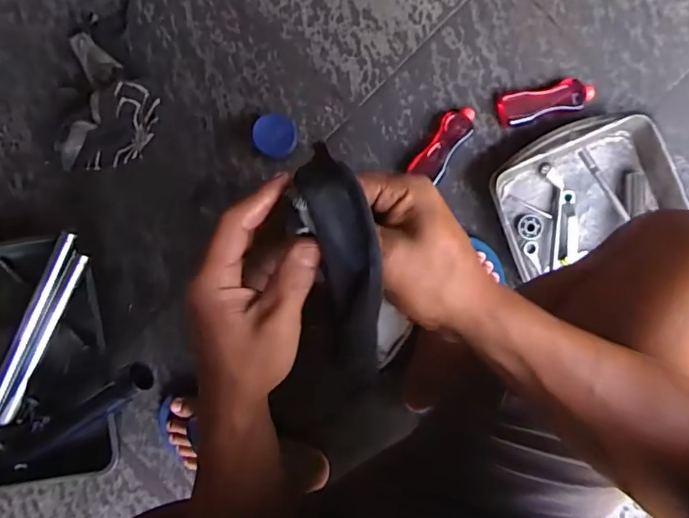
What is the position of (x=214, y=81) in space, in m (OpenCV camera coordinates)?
(-0.191, -0.262, 0.755)

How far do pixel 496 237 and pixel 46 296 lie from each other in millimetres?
652

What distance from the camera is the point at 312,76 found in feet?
2.47

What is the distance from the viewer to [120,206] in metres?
0.77

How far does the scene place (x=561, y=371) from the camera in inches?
12.21

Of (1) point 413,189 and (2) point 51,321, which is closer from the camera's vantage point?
(1) point 413,189

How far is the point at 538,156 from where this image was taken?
0.70 metres

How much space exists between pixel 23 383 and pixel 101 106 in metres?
0.42

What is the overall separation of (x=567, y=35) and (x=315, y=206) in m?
0.63

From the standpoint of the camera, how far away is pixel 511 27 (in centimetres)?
73.8

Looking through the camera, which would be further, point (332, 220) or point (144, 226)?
point (144, 226)

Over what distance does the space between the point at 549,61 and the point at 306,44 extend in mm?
351

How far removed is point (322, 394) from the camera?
0.79m

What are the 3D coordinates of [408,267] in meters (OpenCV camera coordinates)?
(0.036, 0.005, 0.286)

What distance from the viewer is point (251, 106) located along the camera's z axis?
2.470 ft

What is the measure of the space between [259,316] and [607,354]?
0.703 ft

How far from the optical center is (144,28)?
29.49 inches

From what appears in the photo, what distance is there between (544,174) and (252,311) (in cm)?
57.4

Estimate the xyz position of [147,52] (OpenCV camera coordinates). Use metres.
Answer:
(-0.289, -0.303, 0.753)

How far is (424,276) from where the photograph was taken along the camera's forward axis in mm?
288
